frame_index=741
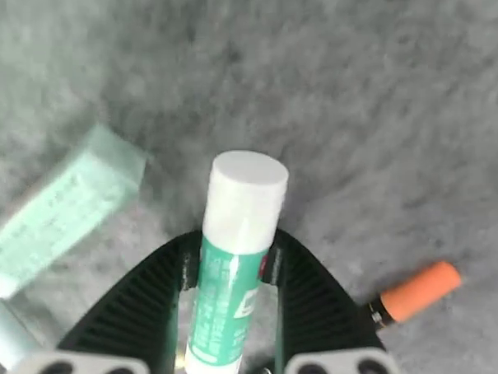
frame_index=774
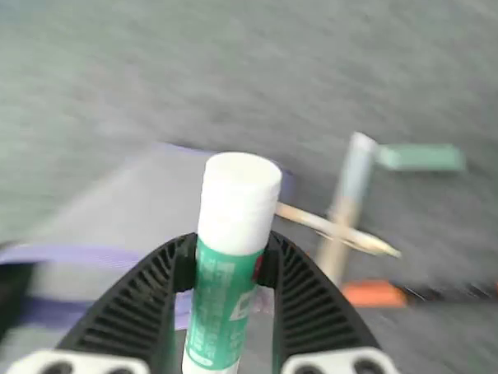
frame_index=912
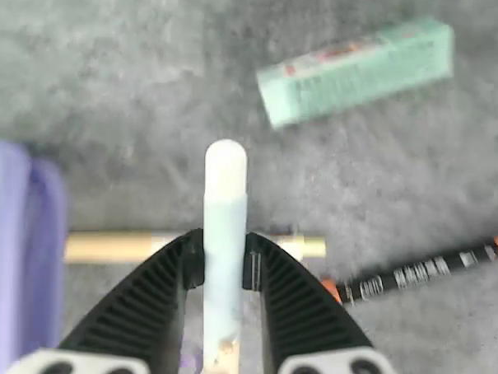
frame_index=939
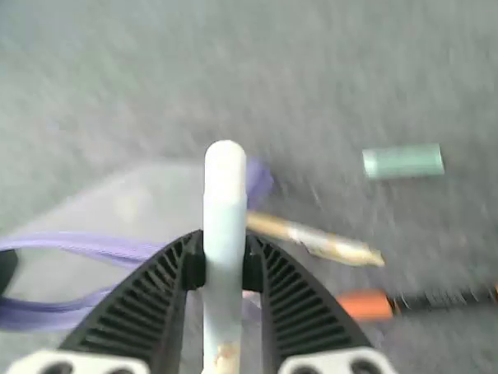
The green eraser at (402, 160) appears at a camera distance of thirty-three centimetres.
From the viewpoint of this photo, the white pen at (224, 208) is eleven centimetres away.
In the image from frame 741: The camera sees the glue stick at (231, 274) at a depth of ten centimetres.
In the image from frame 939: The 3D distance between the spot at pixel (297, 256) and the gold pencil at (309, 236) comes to two centimetres.
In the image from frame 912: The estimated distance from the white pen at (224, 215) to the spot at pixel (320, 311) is four centimetres.
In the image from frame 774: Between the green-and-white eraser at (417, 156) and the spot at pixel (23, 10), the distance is forty-nine centimetres.
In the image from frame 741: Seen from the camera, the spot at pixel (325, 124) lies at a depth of ten centimetres.
